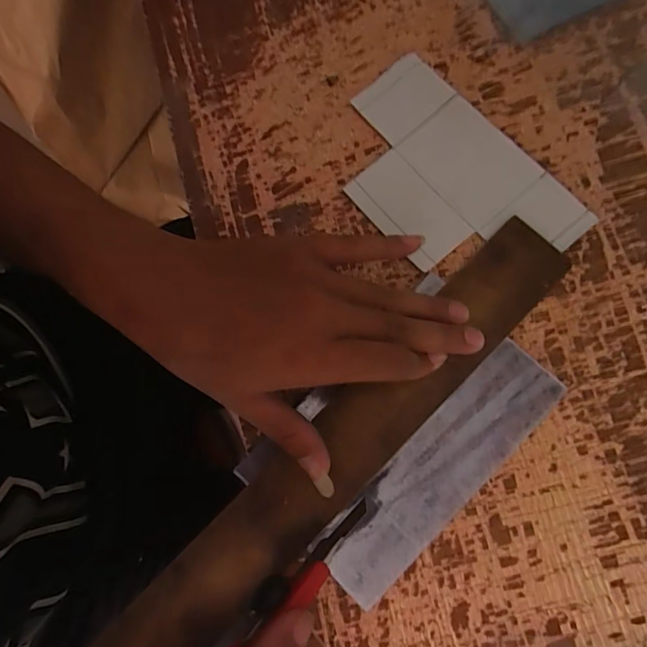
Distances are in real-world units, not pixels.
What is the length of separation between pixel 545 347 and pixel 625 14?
0.252m

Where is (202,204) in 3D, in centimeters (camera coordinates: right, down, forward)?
(-8.0, -7.8, 30.5)

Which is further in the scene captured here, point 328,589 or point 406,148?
point 406,148

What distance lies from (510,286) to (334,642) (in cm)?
22.9

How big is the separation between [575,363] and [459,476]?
0.325ft

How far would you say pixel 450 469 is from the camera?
256mm

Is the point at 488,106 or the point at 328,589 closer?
the point at 328,589

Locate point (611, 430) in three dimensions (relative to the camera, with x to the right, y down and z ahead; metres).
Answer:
(0.168, 0.063, 0.266)

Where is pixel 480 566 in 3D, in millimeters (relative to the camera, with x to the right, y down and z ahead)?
(87, 135, 246)

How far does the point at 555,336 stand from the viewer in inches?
11.07

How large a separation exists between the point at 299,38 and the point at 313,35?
10mm

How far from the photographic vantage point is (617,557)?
247mm

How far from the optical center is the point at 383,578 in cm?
24.1

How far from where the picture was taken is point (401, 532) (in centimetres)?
24.6

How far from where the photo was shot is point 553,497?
0.841ft

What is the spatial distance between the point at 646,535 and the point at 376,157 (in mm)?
277

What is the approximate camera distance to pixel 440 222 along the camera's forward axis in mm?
300

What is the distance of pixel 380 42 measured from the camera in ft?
1.104

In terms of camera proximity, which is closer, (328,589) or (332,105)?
(328,589)

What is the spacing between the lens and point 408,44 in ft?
1.104

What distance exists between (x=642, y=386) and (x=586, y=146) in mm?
161
